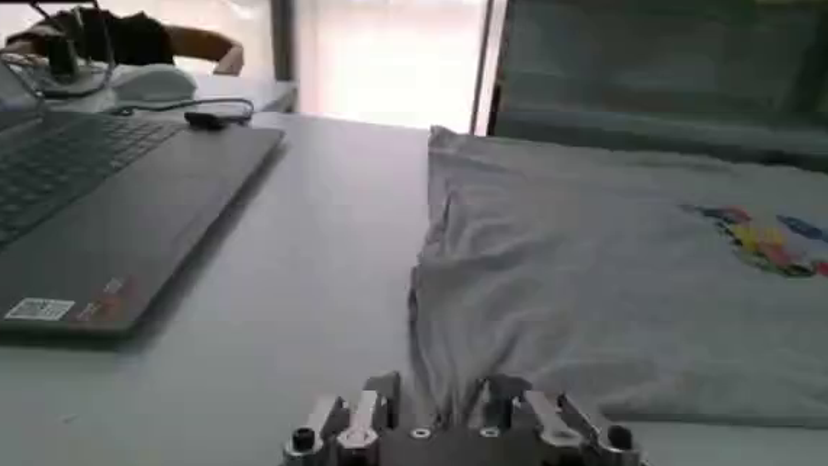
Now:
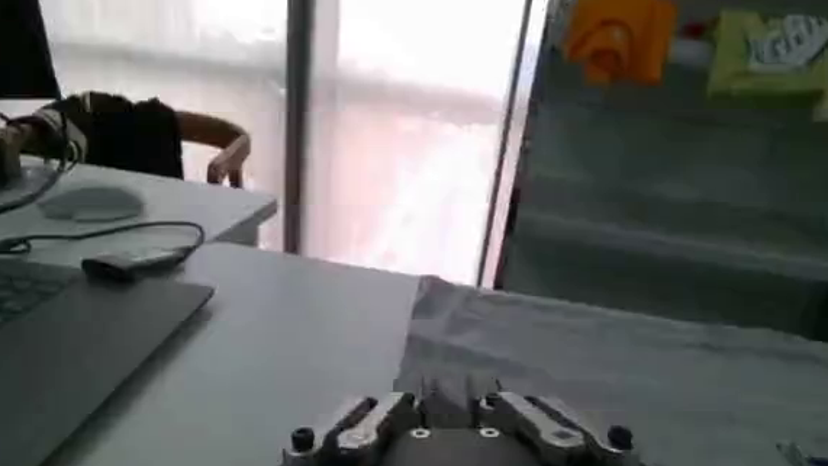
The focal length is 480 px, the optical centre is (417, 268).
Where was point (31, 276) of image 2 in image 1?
[150, 125]
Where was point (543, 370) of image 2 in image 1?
[526, 173]
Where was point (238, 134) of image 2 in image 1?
[230, 45]
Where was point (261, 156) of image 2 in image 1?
[251, 69]
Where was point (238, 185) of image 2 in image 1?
hidden
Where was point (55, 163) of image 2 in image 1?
[97, 64]
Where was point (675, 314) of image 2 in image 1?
hidden
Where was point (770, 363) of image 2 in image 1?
[688, 171]
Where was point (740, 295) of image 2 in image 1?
hidden
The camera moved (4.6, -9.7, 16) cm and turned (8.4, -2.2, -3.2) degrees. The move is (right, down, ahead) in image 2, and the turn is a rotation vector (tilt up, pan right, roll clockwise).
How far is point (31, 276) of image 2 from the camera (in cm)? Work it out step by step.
In image 1: (150, 125)
Lens distortion: small
Without the rotation = (150, 125) rotated by (-8.4, 2.2, 3.2) degrees = (188, 188)
Disparity in x = 188 - 31 = 157 px
Pixels from centre = 188 - 417 = -229 px
Depth = (focal length · move right - pixels from centre · move ahead) / disparity = (480 · 4.6 - (-229) · 16) / 157 = (2208 - (-3664)) / 157 = 5872 / 157 = 37.4 cm
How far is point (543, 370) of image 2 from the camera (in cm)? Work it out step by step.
In image 1: (526, 173)
Lens distortion: small
Without the rotation = (526, 173) rotated by (-8.4, 2.2, 3.2) degrees = (547, 251)
Disparity in y = 251 - 370 = -119 px
Pixels from centre = 251 - 268 = -17 px
Depth = (focal length · move down - pixels from centre · move ahead) / disparity = (480 · (-9.7) - (-17) · 16) / (-119) = (-4656 - (-272)) / (-119) = -4384 / (-119) = 36.8 cm
